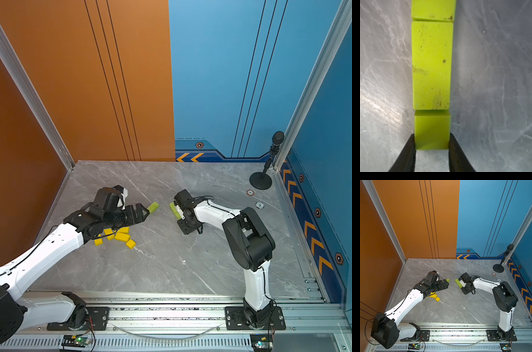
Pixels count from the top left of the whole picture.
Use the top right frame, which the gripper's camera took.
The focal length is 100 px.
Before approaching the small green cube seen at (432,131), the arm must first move 0.0 cm left and 1.9 cm up.
